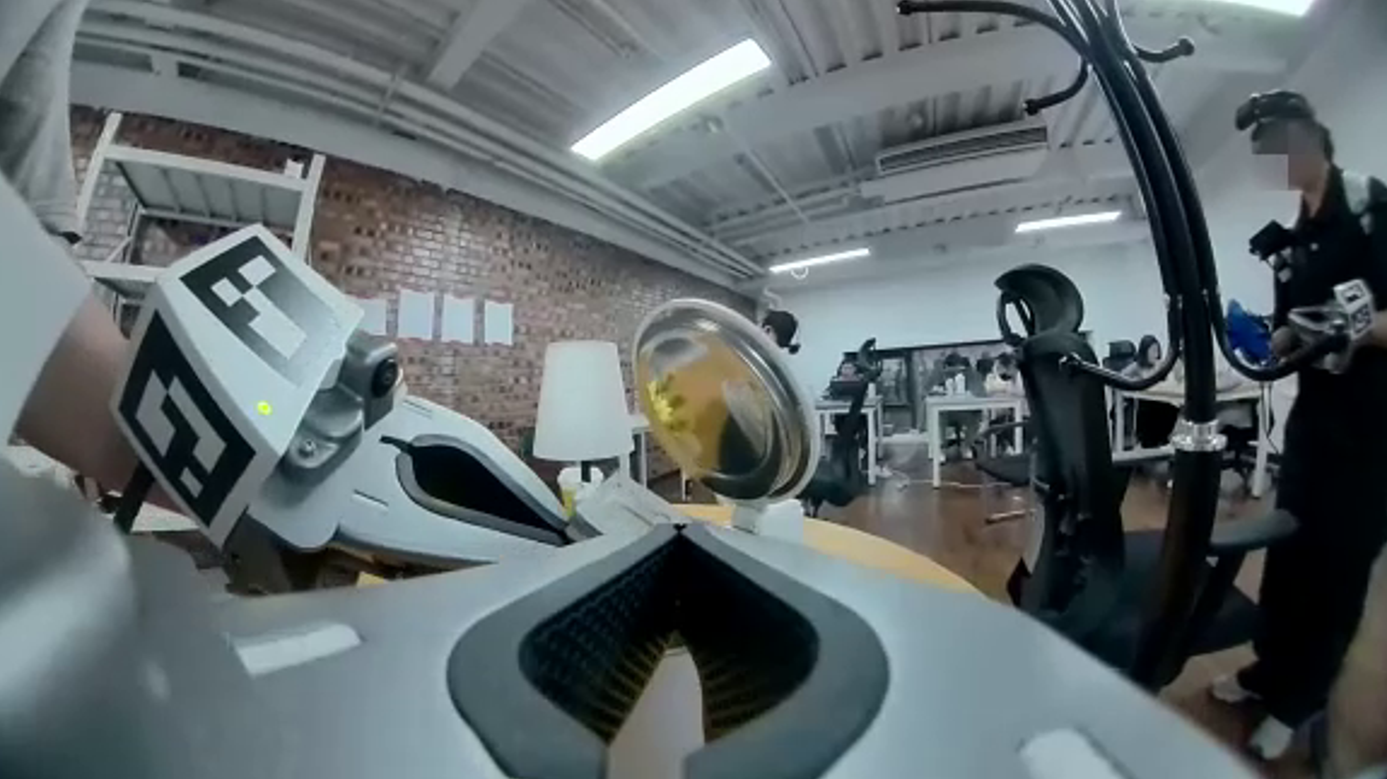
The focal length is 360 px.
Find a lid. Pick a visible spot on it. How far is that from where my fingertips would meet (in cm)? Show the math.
Where the fingertips would meet: pixel (668, 519), depth ≈ 10.7 cm
Lid: pixel (717, 394), depth ≈ 18.1 cm
Ahead = object depth - fingertip depth = 18.1 - 10.7 = 7.4 cm
Right of the fingertips ≈ 2.0 cm
Down from the fingertips ≈ -3.0 cm
Distance = √(ahead² + right² + down²) = √(7.4² + 2.0² + (-3.0)²) = 8.2 cm
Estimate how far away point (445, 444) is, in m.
0.149
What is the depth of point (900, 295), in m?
4.145
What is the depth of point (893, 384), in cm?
435.5
